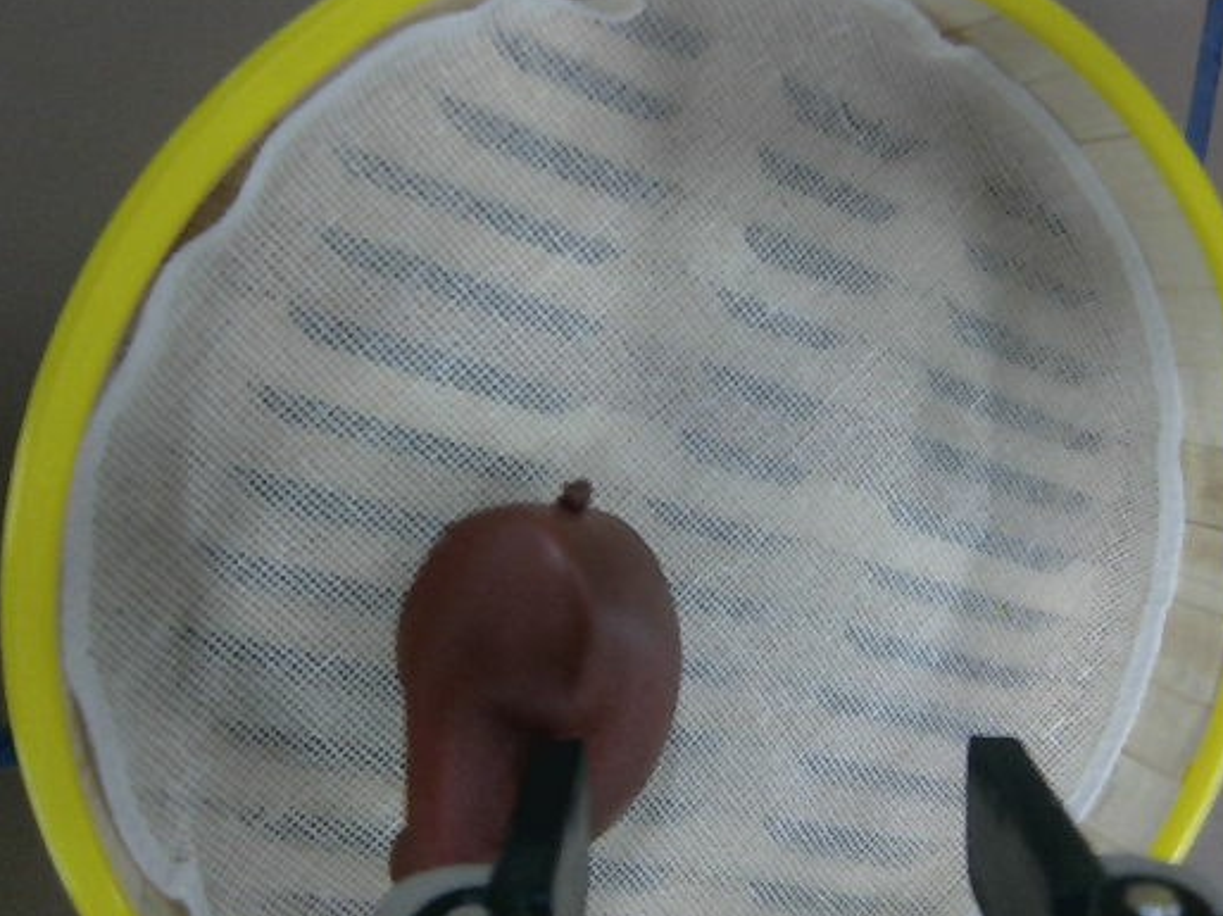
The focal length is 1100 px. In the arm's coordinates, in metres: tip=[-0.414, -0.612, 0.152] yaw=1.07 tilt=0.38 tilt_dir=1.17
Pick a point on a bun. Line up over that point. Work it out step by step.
Bun: at (531, 669)
Going straight down, the gripper lands at: (686, 723)
Error right in the image: about -0.031 m
Error up in the image: about 0.019 m
Image right, in the arm's axes = (cos(yaw), sin(yaw)) = (cos(1.07), sin(1.07)) = (0.480, 0.877)
Image up, in the arm's axes = (-sin(yaw), cos(yaw)) = (-0.877, 0.480)
Move = error right * image right + error up * image up = -0.031 * (0.480, 0.877) + 0.019 * (-0.877, 0.480) = (-0.032, -0.018) m
New position = tip + move = (-0.414, -0.612) + (-0.032, -0.018) = (-0.446, -0.630) m
Length of the move = sqrt((-0.032)^2 + (-0.018)^2) = 0.037 m
Lined up already (within 0.02 m)? 0.037 >= 0.02, so no
